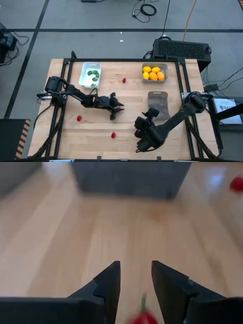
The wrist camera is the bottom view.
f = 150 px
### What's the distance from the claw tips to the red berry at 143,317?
around 4.6 centimeters

